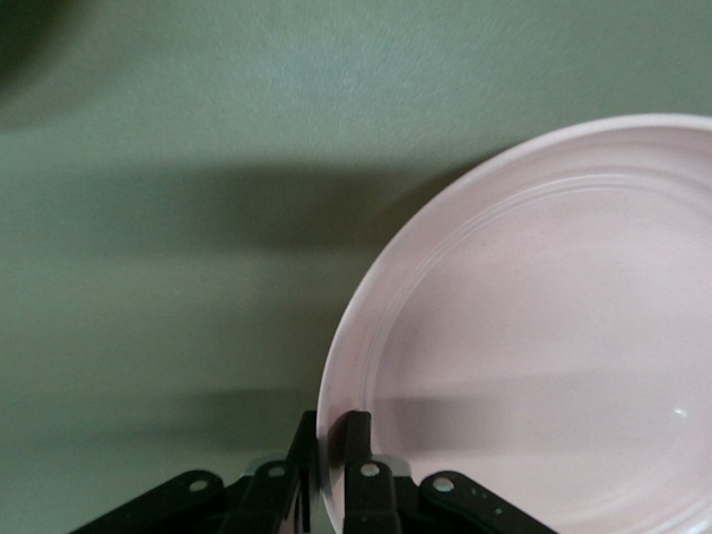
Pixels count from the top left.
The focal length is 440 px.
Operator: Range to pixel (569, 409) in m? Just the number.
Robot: 0.165
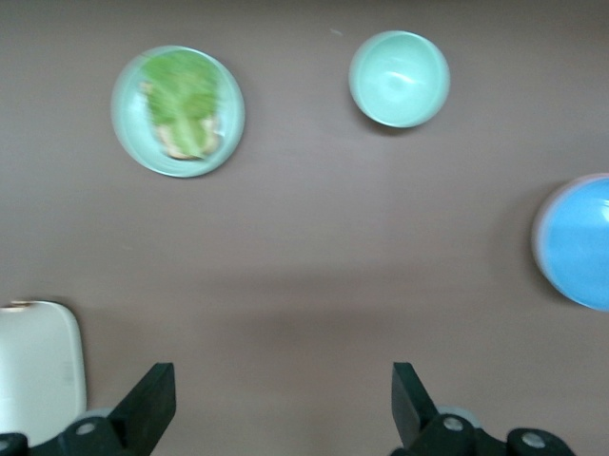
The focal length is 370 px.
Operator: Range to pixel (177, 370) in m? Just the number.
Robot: 0.643
